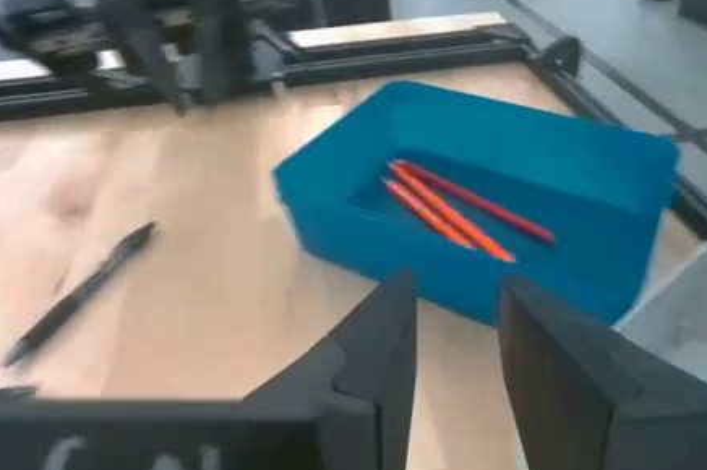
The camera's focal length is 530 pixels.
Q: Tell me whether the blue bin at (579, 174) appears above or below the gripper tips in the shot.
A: above
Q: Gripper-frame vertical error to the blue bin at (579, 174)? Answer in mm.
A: down: 71 millimeters
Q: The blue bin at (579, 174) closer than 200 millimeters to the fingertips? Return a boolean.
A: false
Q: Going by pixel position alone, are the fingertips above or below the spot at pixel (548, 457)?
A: above
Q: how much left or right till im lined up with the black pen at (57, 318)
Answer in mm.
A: left: 249 millimeters
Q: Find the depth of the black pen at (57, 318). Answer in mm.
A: approx. 352 millimeters
